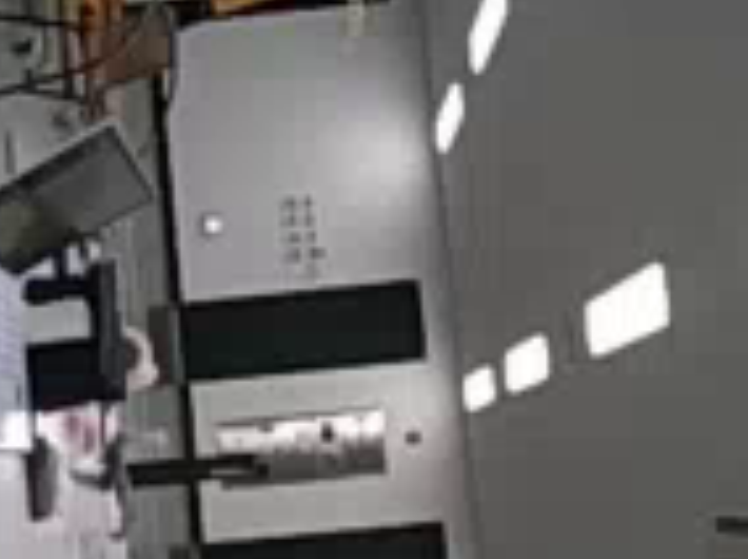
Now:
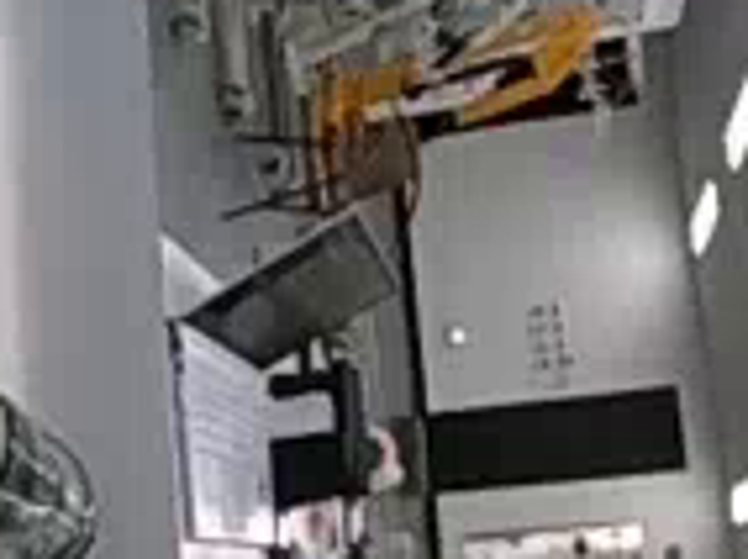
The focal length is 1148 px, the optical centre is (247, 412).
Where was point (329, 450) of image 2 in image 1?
[85, 357]
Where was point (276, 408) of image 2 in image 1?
[31, 313]
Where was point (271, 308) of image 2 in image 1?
[27, 213]
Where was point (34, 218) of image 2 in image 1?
out of view
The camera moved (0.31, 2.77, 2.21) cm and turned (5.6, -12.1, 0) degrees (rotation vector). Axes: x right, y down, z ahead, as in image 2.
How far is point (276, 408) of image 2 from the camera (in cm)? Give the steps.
In image 1: (31, 313)
Lens distortion: small
With the camera's turn undone = (31, 313) rotated by (-5.6, 12.1, 0) degrees = (276, 427)
Shift in y = 427 - 408 = 19 px
Pixels from centre = 427 - 412 = 15 px
Depth = (focal length * move down - pixels from centre * move ahead) / shift = (1148 * 2.77 - 15 * 2.21) / 19 = (3179.96 - 33.15) / 19 = 3146.81 / 19 = 165.6 cm
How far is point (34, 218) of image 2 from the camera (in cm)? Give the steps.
In image 1: out of view, so can't triangulate
Depth by eye: about 60.6 cm
